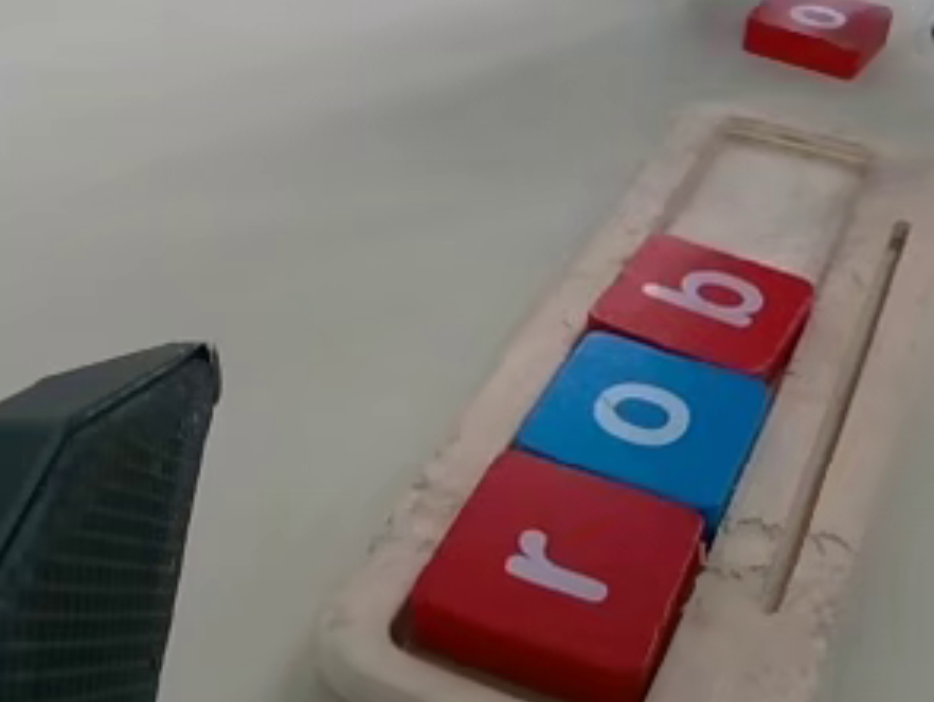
Does the blue block at [636, 414] measure less than 2.2 inches from side to side? Yes
Looking at this photo, what's the depth of the blue block at [636, 414]? Tell me briefly. About 7.9 inches from the camera.
